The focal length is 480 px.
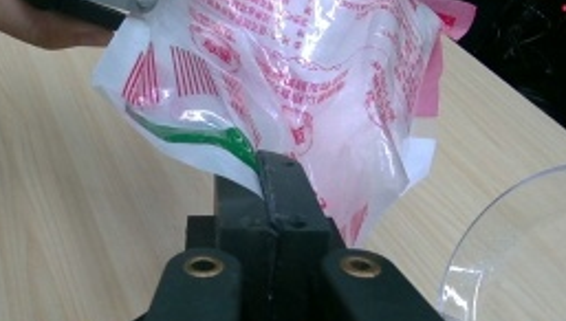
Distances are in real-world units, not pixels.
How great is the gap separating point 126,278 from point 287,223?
20.9 cm

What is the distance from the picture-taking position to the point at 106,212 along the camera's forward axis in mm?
290

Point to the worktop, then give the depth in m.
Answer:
[20,227], 0.263 m

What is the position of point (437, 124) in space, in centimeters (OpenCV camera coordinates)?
(14.3, -3.4, 47.9)

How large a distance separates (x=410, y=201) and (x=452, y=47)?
301 millimetres

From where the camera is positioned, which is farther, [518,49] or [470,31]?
[518,49]

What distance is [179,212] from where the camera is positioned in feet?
1.012

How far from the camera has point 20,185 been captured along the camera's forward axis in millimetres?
282

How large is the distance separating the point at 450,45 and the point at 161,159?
428 millimetres

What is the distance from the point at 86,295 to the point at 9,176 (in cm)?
9.9

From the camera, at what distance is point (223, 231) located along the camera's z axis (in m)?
0.082

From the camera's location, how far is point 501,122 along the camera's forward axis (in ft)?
1.700

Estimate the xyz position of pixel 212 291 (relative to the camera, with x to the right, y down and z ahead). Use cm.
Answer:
(-1.0, 1.8, 6.7)

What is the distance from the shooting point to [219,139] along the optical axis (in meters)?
0.113

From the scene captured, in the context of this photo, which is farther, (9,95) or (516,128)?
(516,128)

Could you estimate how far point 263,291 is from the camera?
0.083m

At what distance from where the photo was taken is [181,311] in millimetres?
62

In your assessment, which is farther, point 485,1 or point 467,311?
point 485,1
